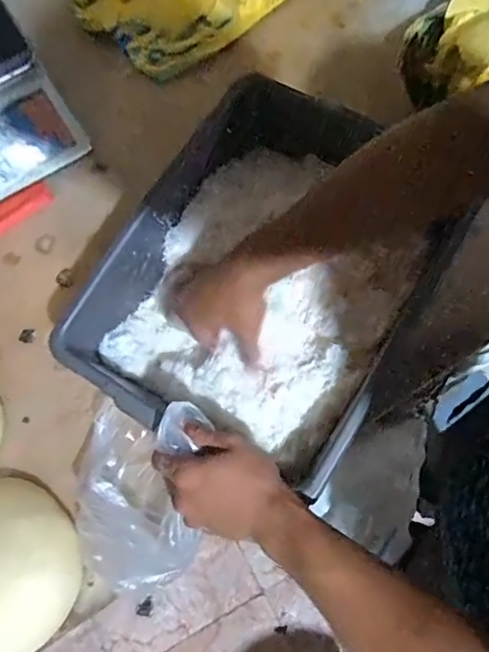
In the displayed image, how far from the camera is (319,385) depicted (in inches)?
21.20

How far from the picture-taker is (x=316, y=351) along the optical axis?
55.9 cm

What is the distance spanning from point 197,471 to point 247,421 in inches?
4.79

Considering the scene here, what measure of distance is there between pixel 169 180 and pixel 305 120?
0.540 ft

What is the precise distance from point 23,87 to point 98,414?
420mm

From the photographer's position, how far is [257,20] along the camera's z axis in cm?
80.0

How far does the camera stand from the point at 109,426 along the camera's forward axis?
611mm

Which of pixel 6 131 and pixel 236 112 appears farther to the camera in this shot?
pixel 6 131

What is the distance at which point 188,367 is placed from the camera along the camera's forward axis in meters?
0.580

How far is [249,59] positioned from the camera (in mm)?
783

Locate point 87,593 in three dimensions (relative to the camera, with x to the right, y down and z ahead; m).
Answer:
(-0.170, 0.294, 0.573)

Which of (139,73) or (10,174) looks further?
(139,73)

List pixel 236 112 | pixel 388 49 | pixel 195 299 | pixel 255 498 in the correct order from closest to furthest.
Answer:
1. pixel 255 498
2. pixel 195 299
3. pixel 236 112
4. pixel 388 49

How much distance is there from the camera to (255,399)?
55.4cm

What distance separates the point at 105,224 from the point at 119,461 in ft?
1.034

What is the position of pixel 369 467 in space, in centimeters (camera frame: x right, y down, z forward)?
(24.2, 27.5, 99.0)

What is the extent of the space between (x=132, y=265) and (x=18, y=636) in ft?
1.298

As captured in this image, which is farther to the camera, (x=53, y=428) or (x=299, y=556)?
(x=53, y=428)

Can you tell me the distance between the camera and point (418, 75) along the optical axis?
27.43 inches

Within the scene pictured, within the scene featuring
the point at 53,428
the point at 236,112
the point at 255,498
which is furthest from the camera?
the point at 53,428

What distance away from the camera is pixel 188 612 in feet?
4.280

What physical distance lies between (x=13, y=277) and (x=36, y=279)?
0.101 feet

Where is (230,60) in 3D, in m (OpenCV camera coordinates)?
(-0.019, -0.381, 0.782)
